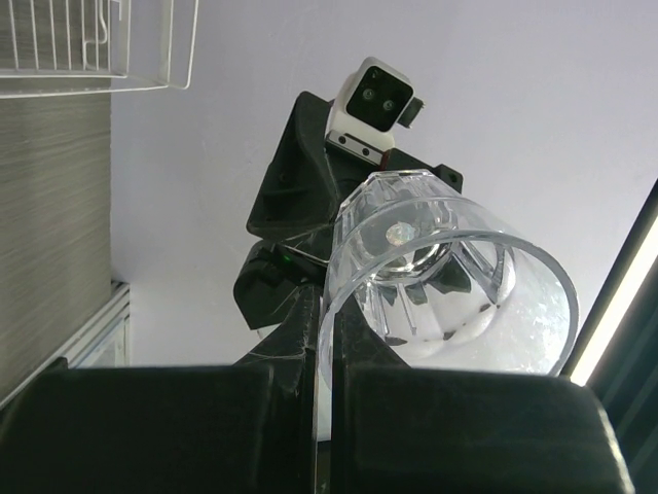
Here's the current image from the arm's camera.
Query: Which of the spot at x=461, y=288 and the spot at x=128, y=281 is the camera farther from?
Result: The spot at x=128, y=281.
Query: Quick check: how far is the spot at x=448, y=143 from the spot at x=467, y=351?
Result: About 58.5 cm.
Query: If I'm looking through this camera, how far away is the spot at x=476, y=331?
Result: About 16.0 cm.
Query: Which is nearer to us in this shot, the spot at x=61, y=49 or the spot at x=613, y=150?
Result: The spot at x=61, y=49.
